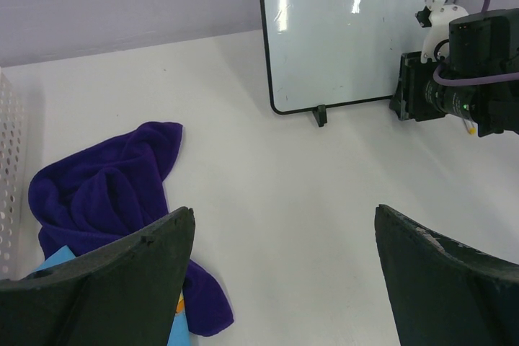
To center the gripper on the white basket at (1, 173), go left or right?
Answer: left
Along the gripper's axis, how far is the white basket at (1, 173) ahead of the jaws, in cm?
Answer: 15.5
Current distance from fingertips to the whiteboard at (339, 41), in cm?
Answer: 40.0
